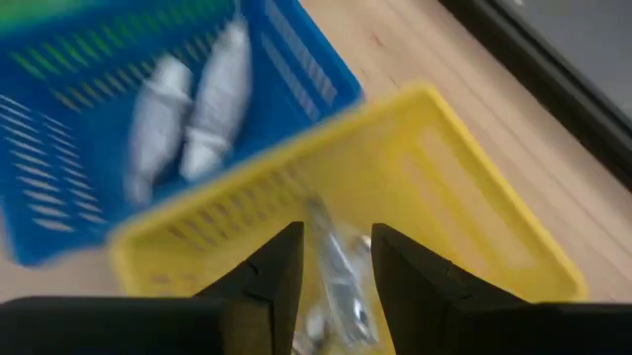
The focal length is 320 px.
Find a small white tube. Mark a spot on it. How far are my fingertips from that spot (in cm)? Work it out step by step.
Where the fingertips would meet: pixel (344, 234), depth ≈ 10.9 cm
Small white tube: pixel (227, 78), depth ≈ 18.0 cm
Ahead = object depth − fingertip depth = 18.0 − 10.9 = 7.1 cm
Right of the fingertips ≈ -5.9 cm
Down from the fingertips ≈ -7.6 cm
Distance = √(ahead² + right² + down²) = √(7.1² + (-5.9)² + (-7.6)²) = 12.0 cm
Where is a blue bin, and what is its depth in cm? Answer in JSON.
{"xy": [77, 60], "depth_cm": 16.7}
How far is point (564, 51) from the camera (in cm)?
22.0
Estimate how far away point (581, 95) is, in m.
0.21
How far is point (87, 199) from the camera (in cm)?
16.3
